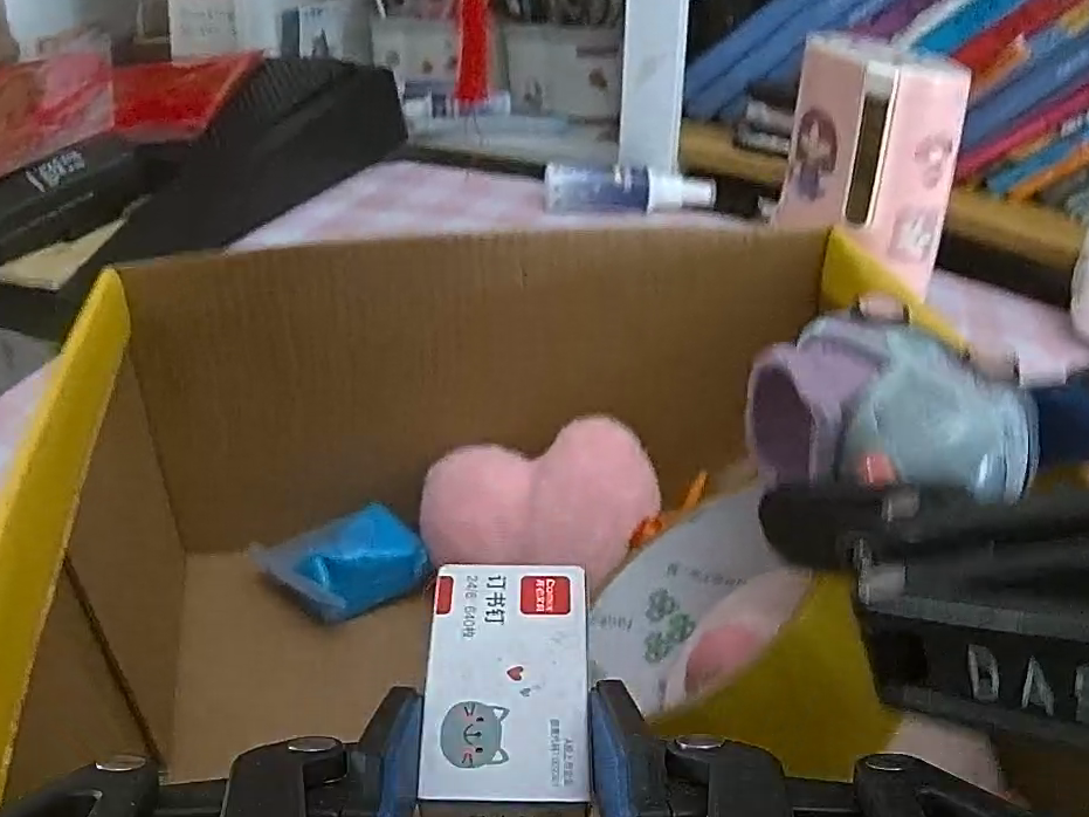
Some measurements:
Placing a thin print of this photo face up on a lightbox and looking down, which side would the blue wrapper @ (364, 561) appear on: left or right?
left

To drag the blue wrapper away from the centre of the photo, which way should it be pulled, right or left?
left

